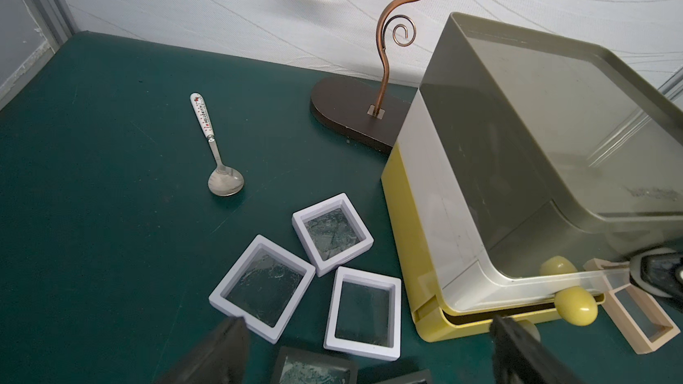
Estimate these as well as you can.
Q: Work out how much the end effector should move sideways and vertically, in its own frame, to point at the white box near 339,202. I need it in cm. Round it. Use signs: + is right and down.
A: (-4, 8)
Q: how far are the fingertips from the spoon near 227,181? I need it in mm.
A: 273
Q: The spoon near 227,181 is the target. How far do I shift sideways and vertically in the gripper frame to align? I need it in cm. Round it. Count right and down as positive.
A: (-16, 5)
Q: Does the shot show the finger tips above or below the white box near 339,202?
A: below
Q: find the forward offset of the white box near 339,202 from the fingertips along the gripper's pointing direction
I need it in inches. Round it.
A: 9
